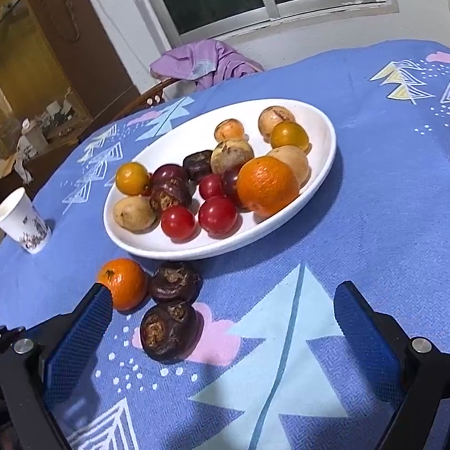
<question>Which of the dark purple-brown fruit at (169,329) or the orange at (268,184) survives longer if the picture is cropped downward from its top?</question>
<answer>the dark purple-brown fruit</answer>
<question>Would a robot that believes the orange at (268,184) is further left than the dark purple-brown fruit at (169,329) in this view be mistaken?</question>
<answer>yes</answer>
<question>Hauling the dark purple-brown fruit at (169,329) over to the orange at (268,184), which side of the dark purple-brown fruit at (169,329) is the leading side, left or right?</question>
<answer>right</answer>
